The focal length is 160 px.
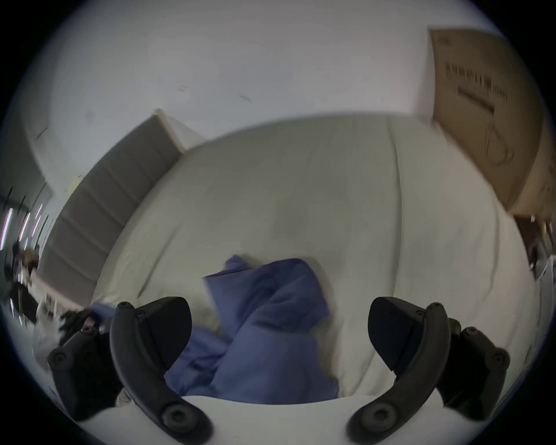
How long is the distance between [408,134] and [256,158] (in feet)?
1.61

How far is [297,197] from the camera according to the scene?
1.055ft

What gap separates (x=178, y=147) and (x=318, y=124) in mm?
919

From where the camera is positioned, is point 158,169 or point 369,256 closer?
point 369,256

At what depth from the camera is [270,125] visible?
2.079 feet

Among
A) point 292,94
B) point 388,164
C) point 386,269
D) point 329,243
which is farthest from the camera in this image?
point 292,94

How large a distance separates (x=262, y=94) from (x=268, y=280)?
0.81 m

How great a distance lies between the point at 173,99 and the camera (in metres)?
0.67

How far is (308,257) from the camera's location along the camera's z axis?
239mm

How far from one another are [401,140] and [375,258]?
0.38 m

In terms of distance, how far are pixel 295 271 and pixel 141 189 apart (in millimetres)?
947

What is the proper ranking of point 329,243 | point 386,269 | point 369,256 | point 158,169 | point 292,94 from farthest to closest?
point 158,169 > point 292,94 > point 329,243 > point 369,256 > point 386,269

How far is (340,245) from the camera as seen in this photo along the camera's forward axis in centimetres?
23.4

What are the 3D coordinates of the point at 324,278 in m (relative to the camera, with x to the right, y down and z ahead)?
(0.064, 0.077, 0.213)

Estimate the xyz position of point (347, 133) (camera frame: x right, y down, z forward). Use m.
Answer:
(0.213, -0.270, 0.423)

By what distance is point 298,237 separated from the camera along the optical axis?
265 millimetres

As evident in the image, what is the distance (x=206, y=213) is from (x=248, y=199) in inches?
4.67

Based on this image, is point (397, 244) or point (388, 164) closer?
point (397, 244)

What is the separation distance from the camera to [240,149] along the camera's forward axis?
1.818 ft

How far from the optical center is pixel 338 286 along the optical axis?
0.658 feet

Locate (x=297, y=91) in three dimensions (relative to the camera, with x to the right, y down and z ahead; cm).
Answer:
(9.0, -59.2, 58.2)

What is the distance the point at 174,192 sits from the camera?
21.08 inches

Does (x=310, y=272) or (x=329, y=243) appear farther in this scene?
(x=329, y=243)
